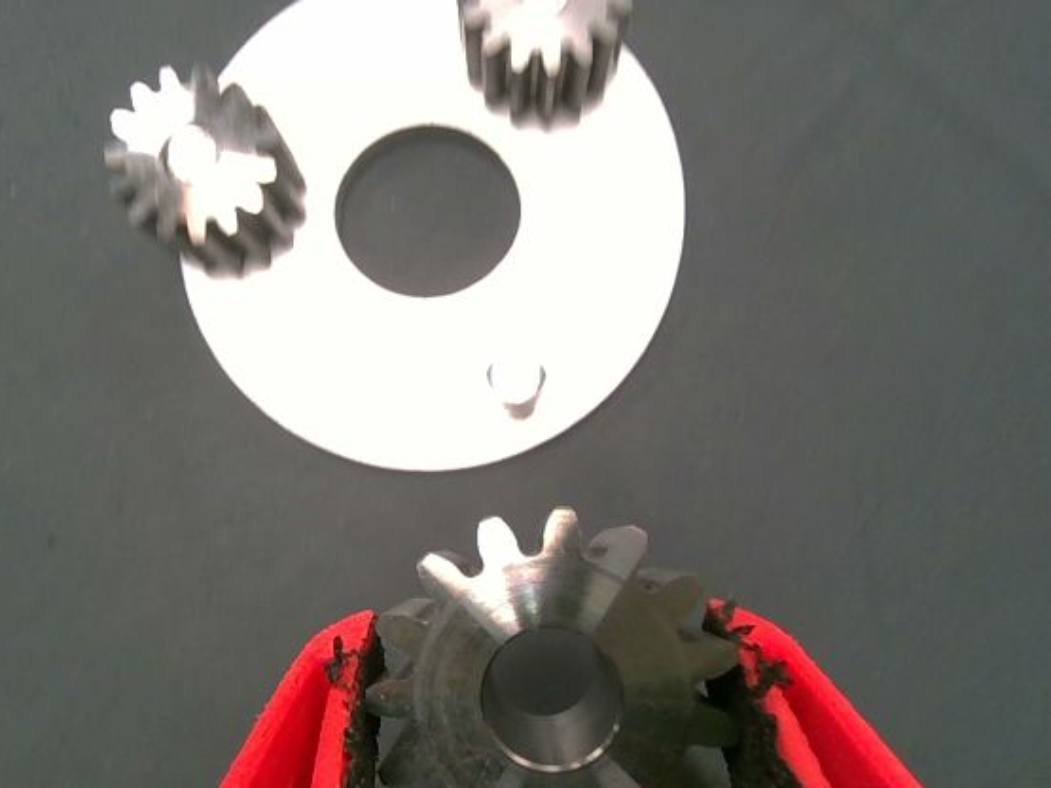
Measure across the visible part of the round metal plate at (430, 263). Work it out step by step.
Physical size ~ 11.0 cm
Endpoints: (389, 466), (468, 84)
Apparent size = sqrt((468 - 389)**2 + (466 - 84)**2) = 390 px
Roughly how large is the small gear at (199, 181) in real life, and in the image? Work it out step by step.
Physical size ~ 4.2 cm
Endpoints: (162, 242), (249, 102)
Apparent size = sqrt((249 - 162)**2 + (242 - 102)**2) = 165 px
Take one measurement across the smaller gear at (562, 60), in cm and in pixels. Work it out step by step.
Physical size ~ 3.9 cm
Endpoints: (468, 60), (616, 60)
Apparent size = 616 - 468 = 148 px
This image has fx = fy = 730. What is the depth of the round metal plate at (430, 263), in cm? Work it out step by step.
Distance = focal length * physical size / apparent size = 730 * 11.0 / 390 = 20.6 cm
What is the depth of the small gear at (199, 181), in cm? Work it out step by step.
Distance = focal length * physical size / apparent size = 730 * 4.2 / 165 = 18.6 cm
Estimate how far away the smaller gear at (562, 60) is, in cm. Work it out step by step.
Distance = focal length * physical size / apparent size = 730 * 3.9 / 148 = 19.2 cm
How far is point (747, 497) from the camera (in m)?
0.21
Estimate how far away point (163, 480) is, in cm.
21.0
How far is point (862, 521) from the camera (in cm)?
20.4
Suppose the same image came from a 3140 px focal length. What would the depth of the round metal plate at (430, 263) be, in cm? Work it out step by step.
Distance = focal length * physical size / apparent size = 3140 * 11.0 / 390 = 88.6 cm
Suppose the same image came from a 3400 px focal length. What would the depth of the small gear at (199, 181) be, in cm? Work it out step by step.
Distance = focal length * physical size / apparent size = 3400 * 4.2 / 165 = 86.5 cm
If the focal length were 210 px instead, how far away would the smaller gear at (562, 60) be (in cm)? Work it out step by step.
Distance = focal length * physical size / apparent size = 210 * 3.9 / 148 = 5.5 cm
